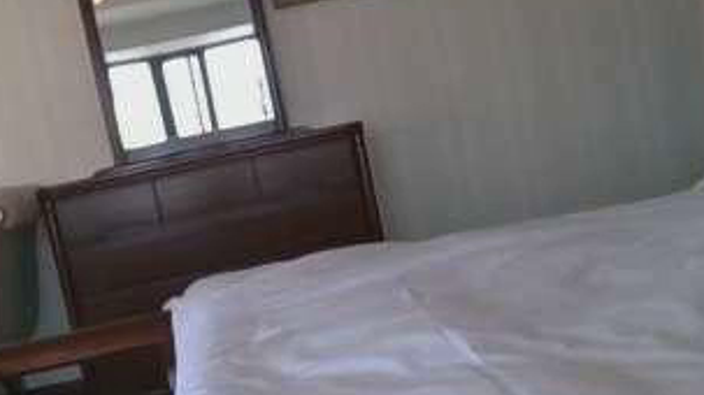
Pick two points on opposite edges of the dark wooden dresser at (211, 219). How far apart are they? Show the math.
Physical size: about 112.8 cm
Opposite edges: (56, 258), (369, 180)
Apparent size = sqrt((369 - 56)^2 + (258 - 180)^2) = 323 px
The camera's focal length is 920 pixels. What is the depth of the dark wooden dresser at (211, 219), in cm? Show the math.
Depth = focal length * physical size / apparent size = 920 * 112.8 / 323 = 321.3 cm
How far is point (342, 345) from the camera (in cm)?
103.7
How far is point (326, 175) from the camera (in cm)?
322.9
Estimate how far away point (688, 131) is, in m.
3.790
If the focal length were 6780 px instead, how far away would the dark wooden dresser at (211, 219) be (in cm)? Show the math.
Depth = focal length * physical size / apparent size = 6780 * 112.8 / 323 = 2367.8 cm
